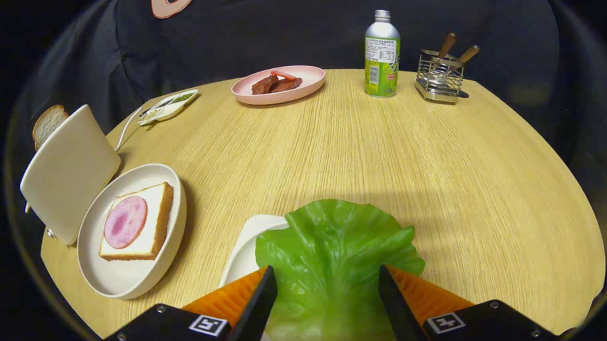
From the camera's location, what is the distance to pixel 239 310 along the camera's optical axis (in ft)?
0.277

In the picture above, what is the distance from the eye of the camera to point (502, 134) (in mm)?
270

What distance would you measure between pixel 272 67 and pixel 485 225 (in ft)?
2.423

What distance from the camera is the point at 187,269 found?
0.554 ft

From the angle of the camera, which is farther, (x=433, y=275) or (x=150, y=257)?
(x=150, y=257)

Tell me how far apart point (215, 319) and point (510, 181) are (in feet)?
1.108

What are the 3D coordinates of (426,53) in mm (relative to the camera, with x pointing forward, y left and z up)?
(326, -230, 269)

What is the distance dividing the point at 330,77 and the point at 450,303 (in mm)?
563

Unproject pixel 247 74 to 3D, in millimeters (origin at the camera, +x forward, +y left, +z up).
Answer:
(703, 206, 390)

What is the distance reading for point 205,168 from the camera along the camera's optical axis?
11.12 inches

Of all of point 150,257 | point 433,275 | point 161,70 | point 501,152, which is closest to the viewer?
point 433,275

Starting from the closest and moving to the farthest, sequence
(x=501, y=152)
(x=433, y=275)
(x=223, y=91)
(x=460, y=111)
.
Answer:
(x=433, y=275) < (x=501, y=152) < (x=460, y=111) < (x=223, y=91)

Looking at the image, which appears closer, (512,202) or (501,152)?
(512,202)

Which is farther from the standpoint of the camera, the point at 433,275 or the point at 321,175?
the point at 321,175

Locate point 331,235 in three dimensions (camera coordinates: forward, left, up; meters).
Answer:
(0.150, -0.019, -0.053)

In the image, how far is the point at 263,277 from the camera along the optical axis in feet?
0.405

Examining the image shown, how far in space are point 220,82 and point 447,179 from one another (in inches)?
26.15

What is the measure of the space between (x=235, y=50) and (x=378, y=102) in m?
0.563

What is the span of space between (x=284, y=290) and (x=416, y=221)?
137mm

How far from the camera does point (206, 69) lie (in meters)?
0.716

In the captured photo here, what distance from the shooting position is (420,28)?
1.439 feet

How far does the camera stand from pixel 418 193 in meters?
0.208

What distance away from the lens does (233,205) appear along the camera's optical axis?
8.87 inches
